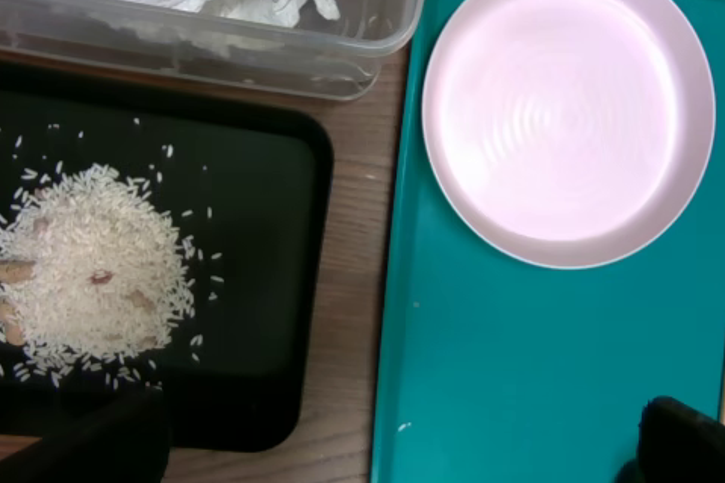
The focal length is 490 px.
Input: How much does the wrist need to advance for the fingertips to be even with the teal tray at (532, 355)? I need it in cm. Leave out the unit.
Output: 18.7
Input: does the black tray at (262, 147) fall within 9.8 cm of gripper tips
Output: No.
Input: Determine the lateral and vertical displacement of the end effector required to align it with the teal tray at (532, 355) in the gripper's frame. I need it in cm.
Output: 8.2 to the right; 13.7 down
